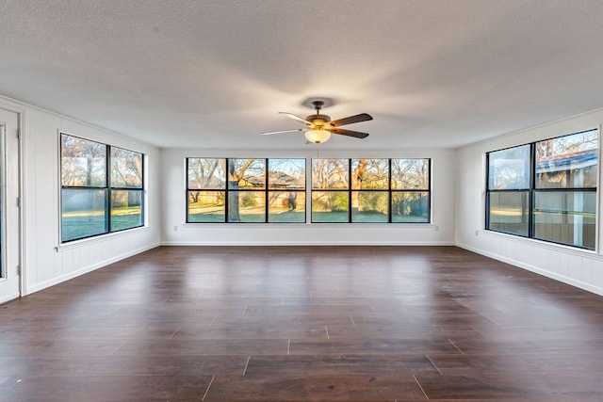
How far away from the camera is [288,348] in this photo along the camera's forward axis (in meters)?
2.28

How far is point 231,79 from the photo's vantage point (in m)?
2.69

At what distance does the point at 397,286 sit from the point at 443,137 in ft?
10.7

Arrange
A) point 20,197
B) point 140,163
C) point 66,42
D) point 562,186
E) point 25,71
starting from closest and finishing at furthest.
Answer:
point 66,42, point 25,71, point 20,197, point 562,186, point 140,163

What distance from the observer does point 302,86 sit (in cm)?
282

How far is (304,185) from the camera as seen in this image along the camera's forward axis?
7.09 meters

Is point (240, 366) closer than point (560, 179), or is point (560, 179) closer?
point (240, 366)

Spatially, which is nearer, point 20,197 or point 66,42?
point 66,42

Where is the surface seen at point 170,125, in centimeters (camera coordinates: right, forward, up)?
(-212, 453, 122)

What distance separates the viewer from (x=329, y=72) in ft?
8.30

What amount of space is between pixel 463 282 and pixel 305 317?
251 centimetres

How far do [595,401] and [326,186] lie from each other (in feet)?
18.8

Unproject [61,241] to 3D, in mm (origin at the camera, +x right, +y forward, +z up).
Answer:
(-3523, 4117, -595)

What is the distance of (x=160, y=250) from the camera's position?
245 inches

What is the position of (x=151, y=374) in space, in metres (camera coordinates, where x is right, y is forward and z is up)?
(-1.05, 1.95, -1.21)

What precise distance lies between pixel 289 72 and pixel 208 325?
2476 mm

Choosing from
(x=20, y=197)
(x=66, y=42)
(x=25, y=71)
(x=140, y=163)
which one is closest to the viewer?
(x=66, y=42)

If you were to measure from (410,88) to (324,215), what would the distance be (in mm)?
4466

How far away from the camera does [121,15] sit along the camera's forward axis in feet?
5.70

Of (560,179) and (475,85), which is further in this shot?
(560,179)

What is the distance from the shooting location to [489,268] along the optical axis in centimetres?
476

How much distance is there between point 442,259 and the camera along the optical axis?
543 centimetres

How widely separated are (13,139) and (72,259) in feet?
6.03
